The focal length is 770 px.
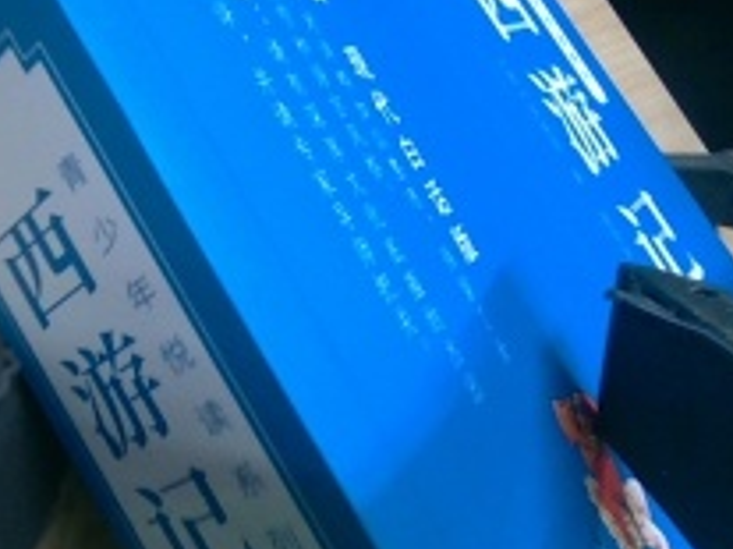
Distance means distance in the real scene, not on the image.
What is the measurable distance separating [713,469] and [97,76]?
6.9 cm

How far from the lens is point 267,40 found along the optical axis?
0.269ft

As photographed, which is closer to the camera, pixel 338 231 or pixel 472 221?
pixel 338 231

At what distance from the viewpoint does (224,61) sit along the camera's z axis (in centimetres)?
7.4

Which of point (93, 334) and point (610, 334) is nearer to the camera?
point (93, 334)

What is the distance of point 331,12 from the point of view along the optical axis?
97 millimetres

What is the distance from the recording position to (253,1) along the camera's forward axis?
0.272 feet

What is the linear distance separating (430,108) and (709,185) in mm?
128

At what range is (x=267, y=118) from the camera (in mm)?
75

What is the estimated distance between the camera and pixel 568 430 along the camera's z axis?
0.304 ft

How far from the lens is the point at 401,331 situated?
0.08m

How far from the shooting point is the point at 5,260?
6.7cm

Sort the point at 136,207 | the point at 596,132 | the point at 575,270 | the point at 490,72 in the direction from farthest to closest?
the point at 596,132
the point at 490,72
the point at 575,270
the point at 136,207

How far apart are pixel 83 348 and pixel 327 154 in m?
0.03

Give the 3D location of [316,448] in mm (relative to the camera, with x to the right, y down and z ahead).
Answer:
(-4, 14, 60)

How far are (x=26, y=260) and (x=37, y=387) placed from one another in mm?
12

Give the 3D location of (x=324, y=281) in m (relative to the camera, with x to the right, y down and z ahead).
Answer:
(-0.004, 0.001, 0.070)

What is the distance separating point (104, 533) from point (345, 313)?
5.2cm

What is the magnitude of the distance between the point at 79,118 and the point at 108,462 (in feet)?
0.10

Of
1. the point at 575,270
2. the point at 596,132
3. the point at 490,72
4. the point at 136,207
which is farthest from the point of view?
the point at 596,132

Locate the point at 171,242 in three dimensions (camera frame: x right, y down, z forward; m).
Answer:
(-0.016, -0.003, 0.061)

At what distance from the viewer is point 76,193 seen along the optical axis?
0.06 meters

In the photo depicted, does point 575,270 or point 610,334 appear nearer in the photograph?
point 610,334
